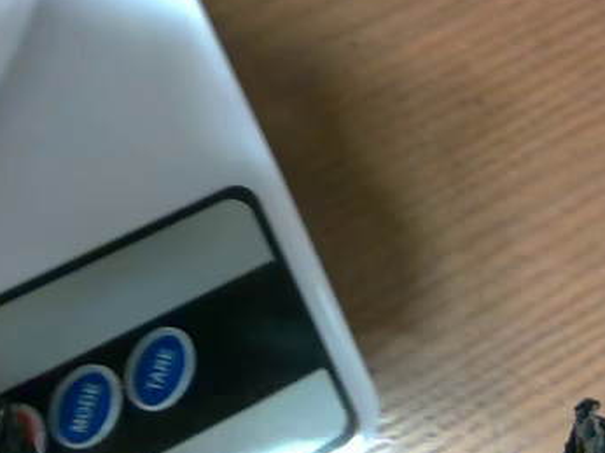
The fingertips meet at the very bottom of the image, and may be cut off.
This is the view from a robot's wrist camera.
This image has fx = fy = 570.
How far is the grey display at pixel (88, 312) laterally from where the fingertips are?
left by 3.6 cm
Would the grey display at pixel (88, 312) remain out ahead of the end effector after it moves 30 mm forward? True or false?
false
